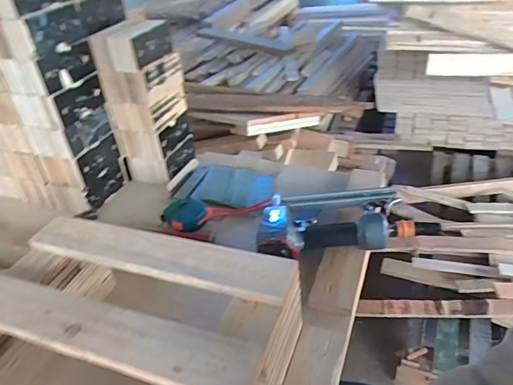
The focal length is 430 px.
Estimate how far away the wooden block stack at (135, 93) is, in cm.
85.4
